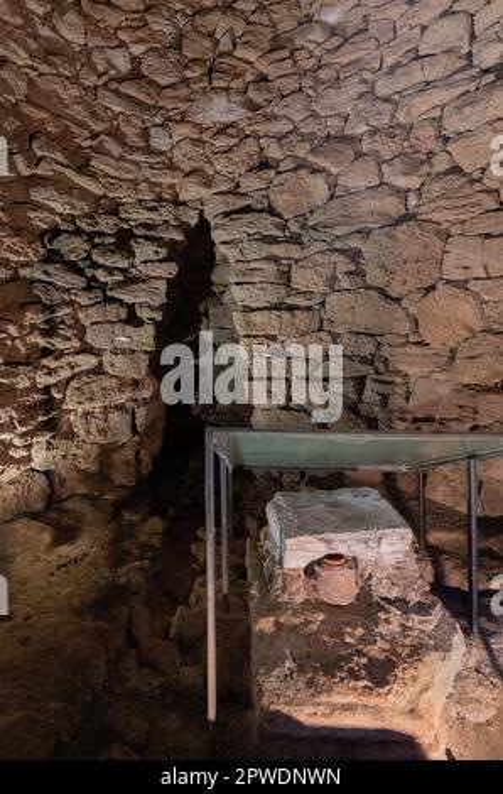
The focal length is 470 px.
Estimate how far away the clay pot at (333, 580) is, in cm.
178.1
